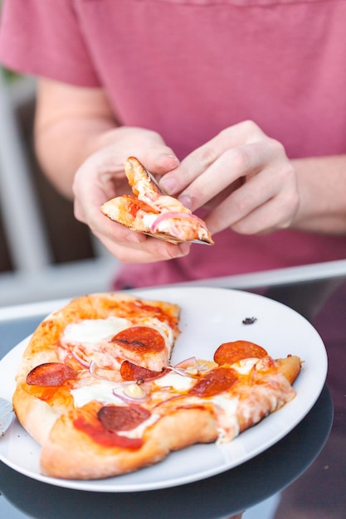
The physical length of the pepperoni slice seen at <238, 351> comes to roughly forty-two millimetres.
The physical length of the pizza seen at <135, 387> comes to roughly two hundred seventeen millimetres.
